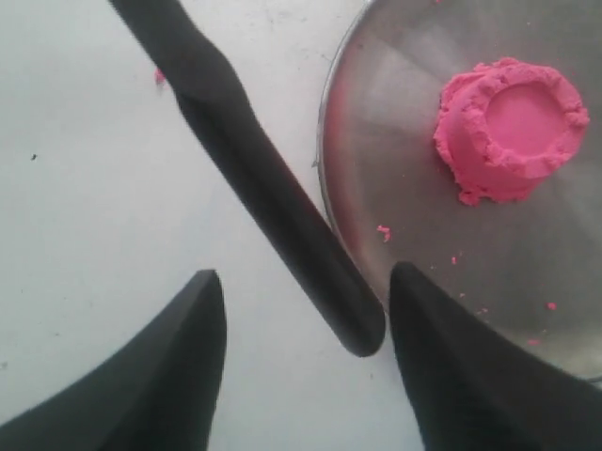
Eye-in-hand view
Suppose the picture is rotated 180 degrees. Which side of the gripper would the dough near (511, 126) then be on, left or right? left
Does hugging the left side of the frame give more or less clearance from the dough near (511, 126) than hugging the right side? more
